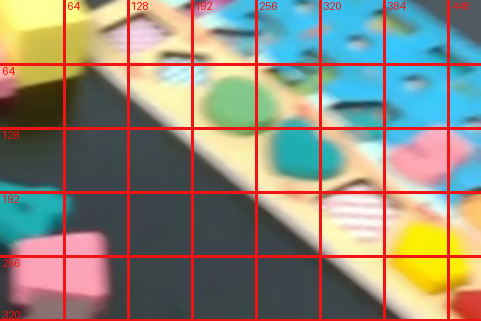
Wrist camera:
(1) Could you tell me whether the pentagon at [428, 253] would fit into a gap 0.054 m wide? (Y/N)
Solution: Y.
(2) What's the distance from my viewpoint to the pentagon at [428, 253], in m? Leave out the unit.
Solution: 0.493
